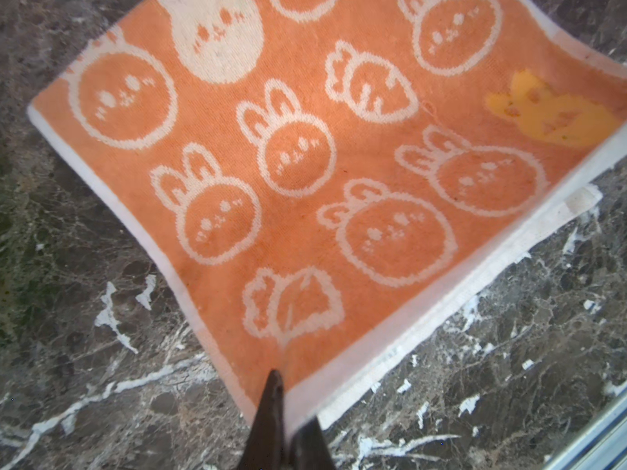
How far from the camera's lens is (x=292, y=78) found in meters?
0.152

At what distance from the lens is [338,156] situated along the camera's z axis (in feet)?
0.518

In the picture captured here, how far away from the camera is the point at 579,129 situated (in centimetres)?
14.4

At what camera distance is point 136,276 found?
0.499 feet

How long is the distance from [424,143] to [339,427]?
0.187m

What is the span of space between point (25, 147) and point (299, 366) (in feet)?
0.613

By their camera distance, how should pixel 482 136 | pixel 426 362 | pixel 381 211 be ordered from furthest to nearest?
pixel 426 362
pixel 482 136
pixel 381 211

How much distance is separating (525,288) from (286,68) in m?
0.223

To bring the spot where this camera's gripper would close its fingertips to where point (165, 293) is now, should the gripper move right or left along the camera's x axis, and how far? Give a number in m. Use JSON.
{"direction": "left", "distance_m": 0.082}

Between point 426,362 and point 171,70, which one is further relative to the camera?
point 426,362

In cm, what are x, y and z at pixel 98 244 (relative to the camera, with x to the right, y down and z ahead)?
(-13.0, 0.5, 14.5)

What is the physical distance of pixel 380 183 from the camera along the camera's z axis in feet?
0.466

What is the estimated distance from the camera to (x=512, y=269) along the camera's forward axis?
0.693 feet

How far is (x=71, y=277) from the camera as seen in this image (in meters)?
0.144

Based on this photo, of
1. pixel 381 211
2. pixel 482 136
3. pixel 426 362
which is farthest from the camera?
pixel 426 362

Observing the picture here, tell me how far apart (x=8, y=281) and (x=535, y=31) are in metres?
0.329

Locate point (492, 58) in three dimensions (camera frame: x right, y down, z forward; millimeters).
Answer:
(101, -95, 164)

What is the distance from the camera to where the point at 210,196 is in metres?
0.146

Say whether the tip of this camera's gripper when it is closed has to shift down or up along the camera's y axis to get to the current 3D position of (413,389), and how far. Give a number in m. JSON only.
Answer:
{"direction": "down", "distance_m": 0.056}

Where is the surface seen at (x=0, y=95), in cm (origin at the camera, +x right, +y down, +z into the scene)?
(-17.4, -7.3, 12.6)

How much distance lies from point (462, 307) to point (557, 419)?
0.129 meters

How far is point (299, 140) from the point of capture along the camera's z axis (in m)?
0.155

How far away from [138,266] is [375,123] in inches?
6.51

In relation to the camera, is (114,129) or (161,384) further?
(161,384)

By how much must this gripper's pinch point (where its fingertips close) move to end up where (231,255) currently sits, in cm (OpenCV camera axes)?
(-3.5, -3.9, 5.1)

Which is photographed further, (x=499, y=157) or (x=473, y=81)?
(x=473, y=81)

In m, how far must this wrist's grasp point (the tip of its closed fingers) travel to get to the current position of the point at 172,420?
0.128
